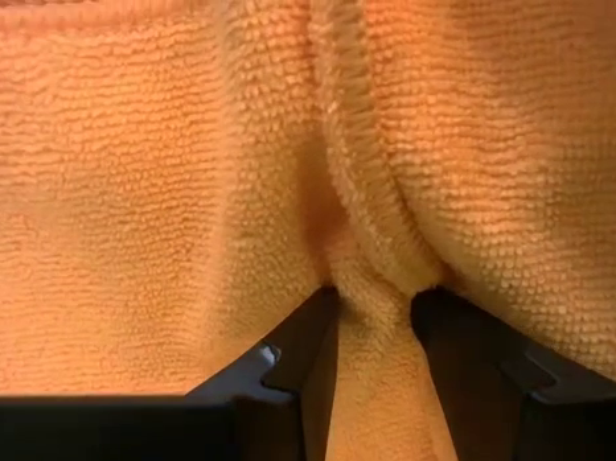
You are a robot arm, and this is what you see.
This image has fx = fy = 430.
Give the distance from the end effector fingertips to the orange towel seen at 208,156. About 58 mm
